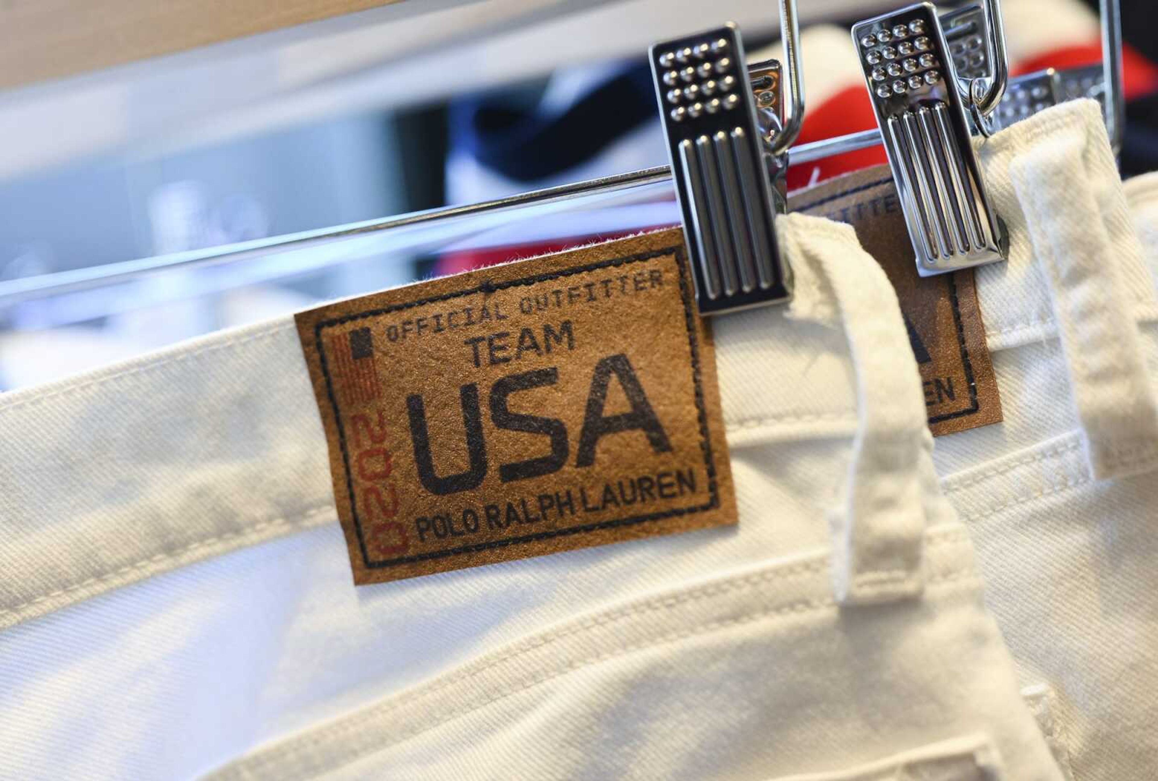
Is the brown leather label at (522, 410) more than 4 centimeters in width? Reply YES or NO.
YES
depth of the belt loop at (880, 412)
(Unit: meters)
0.192 meters
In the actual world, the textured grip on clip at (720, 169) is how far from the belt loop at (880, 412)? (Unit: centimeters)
4.7 centimeters
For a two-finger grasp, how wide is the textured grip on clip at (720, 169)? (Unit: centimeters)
1.5 centimeters
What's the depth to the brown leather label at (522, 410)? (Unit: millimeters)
204 millimeters
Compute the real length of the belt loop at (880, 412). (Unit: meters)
0.060 meters
